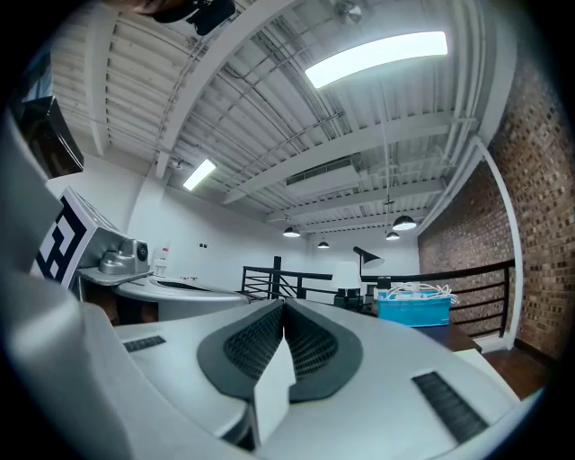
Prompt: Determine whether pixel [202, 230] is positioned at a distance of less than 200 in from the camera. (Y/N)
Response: Y

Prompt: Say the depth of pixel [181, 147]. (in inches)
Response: roughly 75.8 in

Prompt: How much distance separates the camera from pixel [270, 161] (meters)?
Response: roughly 2.374 m

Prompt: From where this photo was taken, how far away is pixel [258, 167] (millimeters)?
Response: roughly 2545 mm

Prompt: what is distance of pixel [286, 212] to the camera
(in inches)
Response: roughly 172.6 in

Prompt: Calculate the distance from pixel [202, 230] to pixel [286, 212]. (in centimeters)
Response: roughly 253.0 cm

